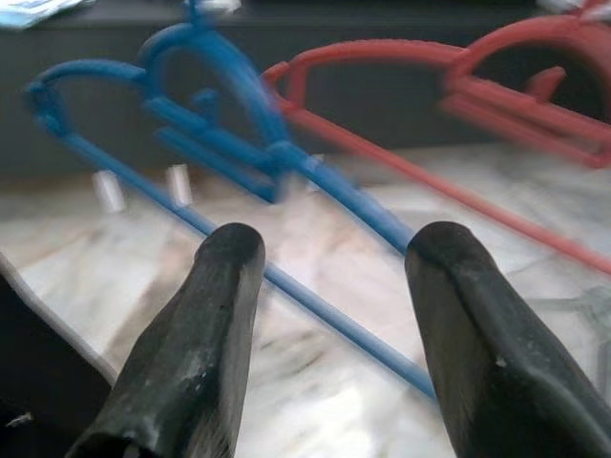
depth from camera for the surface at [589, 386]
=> ~7.1 centimeters
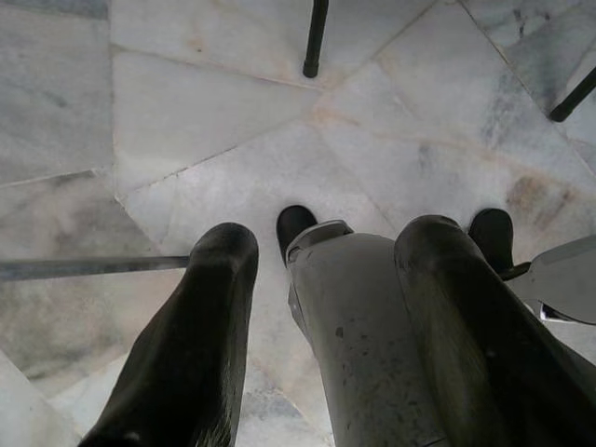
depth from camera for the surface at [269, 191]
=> ~58.1 centimeters
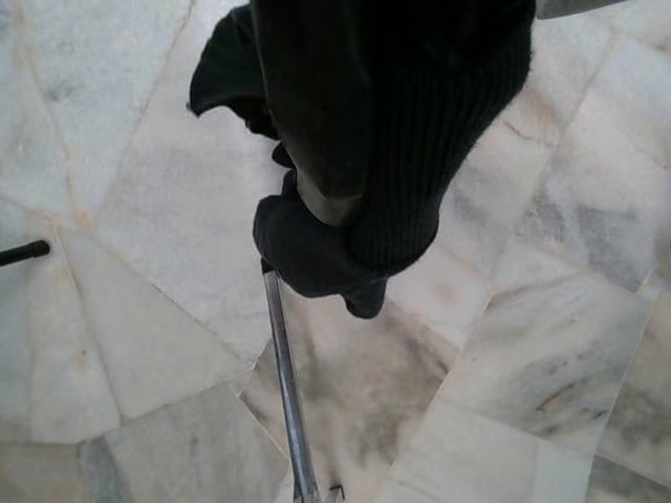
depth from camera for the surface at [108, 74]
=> ~57.5 centimeters
